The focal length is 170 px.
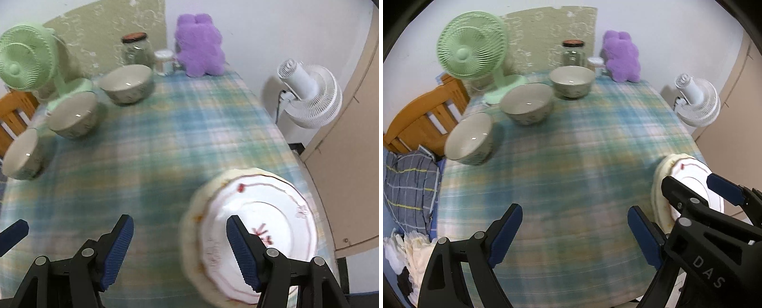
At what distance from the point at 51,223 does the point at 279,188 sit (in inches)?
15.28

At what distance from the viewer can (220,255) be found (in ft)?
0.584

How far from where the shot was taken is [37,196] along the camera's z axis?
245 millimetres

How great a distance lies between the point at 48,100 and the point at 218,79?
55.5 centimetres

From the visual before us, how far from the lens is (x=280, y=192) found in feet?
0.736

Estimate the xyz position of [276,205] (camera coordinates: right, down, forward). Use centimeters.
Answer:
(13.2, 7.3, 22.7)

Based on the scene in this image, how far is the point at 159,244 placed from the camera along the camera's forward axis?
0.220m

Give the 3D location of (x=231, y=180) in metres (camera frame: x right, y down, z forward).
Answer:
(0.059, 0.036, 0.236)

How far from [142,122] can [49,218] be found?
0.276 meters

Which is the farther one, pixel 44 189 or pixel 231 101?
pixel 231 101

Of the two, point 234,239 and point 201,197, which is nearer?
point 234,239

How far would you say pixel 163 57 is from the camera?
1.420 ft

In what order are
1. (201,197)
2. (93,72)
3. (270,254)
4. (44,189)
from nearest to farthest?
(270,254) → (201,197) → (44,189) → (93,72)

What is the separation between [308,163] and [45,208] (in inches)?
60.84

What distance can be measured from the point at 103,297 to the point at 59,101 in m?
0.520

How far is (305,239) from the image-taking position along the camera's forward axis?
0.182 metres

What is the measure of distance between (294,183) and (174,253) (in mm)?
249

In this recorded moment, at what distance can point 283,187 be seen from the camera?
225 millimetres

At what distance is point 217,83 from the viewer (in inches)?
18.35

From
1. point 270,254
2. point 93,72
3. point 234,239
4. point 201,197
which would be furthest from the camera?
point 93,72

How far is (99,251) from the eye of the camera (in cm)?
6.5

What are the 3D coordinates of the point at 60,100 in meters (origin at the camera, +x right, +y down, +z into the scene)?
(-0.389, -0.181, 0.404)

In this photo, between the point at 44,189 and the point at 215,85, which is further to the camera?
the point at 215,85
